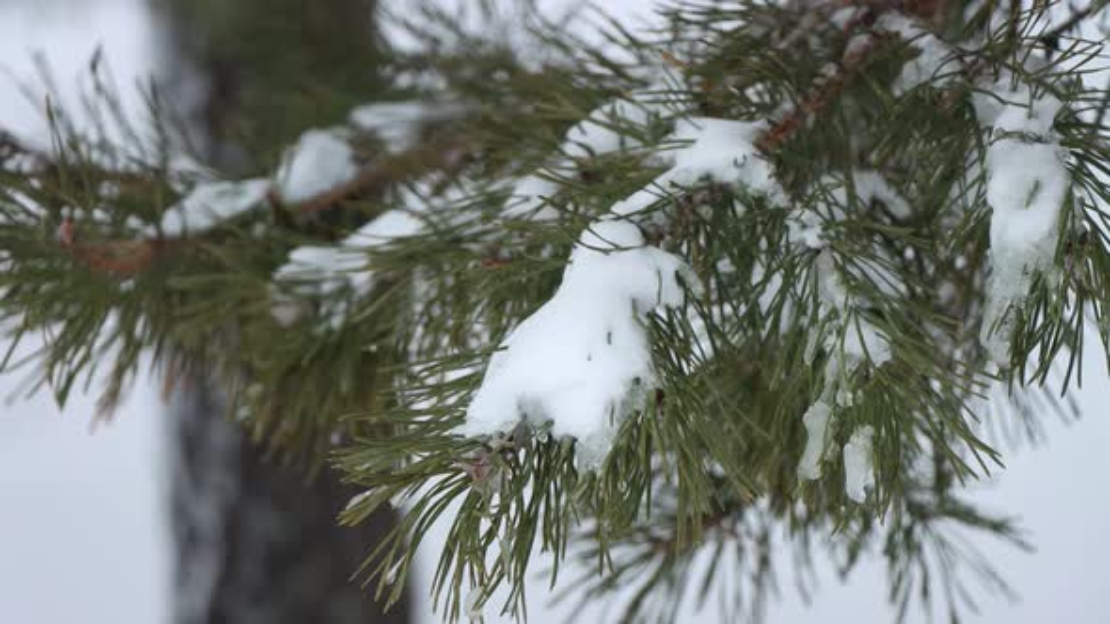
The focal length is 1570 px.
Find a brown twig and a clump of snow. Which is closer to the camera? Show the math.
Brown twig: pixel (318, 203), depth ≈ 73.7 cm
Clump of snow: pixel (608, 288), depth ≈ 51.5 cm
Depths: 51.5 < 73.7
Closer: clump of snow
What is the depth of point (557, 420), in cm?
49.4
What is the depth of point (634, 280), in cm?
52.1
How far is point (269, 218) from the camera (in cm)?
73.1
